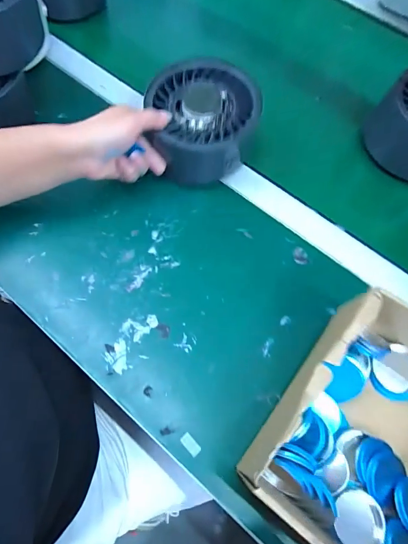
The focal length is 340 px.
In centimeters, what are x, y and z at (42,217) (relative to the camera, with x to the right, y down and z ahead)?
(-20.7, -6.6, 40.7)

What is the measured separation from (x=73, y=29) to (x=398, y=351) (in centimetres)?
68.2

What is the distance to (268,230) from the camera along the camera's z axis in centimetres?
46.1

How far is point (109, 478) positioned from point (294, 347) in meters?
0.29

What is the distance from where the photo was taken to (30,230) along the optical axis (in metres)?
0.40

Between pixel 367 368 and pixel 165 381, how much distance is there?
0.644 ft

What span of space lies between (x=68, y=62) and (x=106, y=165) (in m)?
0.27

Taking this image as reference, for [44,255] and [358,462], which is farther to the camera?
[44,255]

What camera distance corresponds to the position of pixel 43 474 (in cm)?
22.2

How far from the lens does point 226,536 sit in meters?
0.93

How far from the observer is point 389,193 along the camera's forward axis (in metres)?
0.58

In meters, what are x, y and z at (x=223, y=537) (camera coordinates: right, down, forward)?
(0.045, 0.746, 0.930)

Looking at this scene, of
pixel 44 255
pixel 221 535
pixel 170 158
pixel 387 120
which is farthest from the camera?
pixel 221 535

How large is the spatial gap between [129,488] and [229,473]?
0.19 metres

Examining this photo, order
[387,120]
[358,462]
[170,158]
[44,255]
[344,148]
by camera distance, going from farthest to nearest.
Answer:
1. [344,148]
2. [387,120]
3. [170,158]
4. [44,255]
5. [358,462]

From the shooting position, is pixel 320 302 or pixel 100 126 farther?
pixel 320 302

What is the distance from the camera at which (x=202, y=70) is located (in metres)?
0.46

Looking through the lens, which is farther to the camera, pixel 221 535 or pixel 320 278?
pixel 221 535

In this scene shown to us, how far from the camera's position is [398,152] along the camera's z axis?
0.52 meters

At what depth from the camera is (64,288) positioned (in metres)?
0.38

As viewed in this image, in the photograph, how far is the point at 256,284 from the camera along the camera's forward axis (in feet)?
1.40

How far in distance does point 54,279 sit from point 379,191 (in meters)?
0.49

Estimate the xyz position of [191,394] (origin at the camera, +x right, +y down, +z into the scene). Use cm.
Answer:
(-1.7, 13.1, 35.5)
